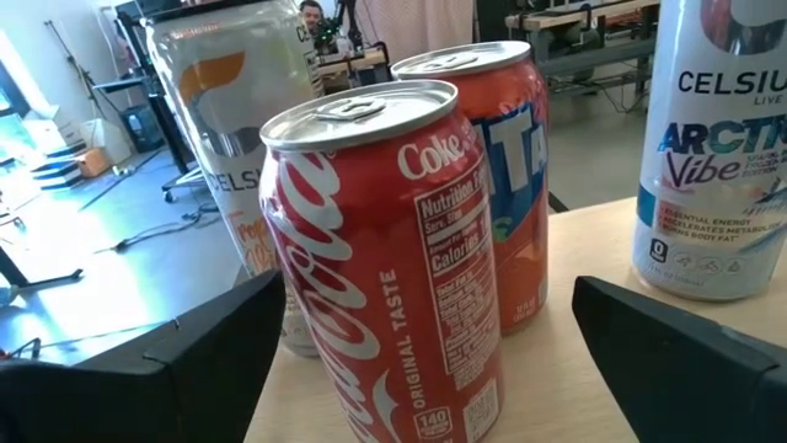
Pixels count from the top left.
the red Coca-Cola can at pixel [375, 174] alignment move from the tool axis (inches; count right and up as positive) = (-0.6, 1.4)
the white arctic can at pixel [711, 202] alignment move from the tool axis (inches; positive means right and up) = (4.5, 0.3)
end effector to the white arctic can at pixel [711, 202] axial (inches) = 2.3
